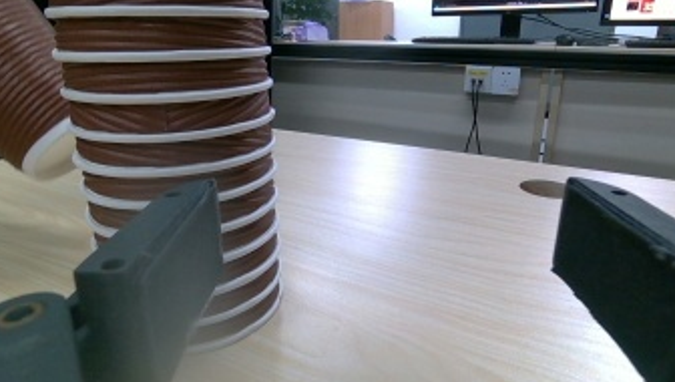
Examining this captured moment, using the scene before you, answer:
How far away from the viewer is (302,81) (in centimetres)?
172.6

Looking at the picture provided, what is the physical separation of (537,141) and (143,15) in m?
1.39

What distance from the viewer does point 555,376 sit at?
17.9 cm

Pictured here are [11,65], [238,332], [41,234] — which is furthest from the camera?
[41,234]

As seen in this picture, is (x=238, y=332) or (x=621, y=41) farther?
(x=621, y=41)

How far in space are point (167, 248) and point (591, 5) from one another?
69.49 inches

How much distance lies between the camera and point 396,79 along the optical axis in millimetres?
1524

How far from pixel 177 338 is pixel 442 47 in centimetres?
140.0

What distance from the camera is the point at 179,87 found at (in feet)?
0.53

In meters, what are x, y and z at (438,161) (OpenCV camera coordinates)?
(0.111, -0.032, 0.473)

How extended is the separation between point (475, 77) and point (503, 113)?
149mm

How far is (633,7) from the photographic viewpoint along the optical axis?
4.459ft

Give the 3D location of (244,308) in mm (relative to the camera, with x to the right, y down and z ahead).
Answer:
(-42, 53, 202)

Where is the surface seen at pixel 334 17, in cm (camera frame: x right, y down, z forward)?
(-2.9, -185.6, 458.5)

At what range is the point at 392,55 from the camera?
4.693ft

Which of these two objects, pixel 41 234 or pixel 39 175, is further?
pixel 41 234

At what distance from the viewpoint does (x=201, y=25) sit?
0.521 feet

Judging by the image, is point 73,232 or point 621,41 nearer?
point 73,232

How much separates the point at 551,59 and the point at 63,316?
136.2cm

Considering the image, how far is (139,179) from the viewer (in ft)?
0.55

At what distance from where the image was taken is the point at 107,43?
0.15 metres

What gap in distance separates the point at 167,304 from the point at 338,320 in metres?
0.15

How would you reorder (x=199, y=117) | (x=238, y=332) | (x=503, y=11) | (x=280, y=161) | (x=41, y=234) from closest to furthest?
(x=199, y=117)
(x=238, y=332)
(x=41, y=234)
(x=280, y=161)
(x=503, y=11)
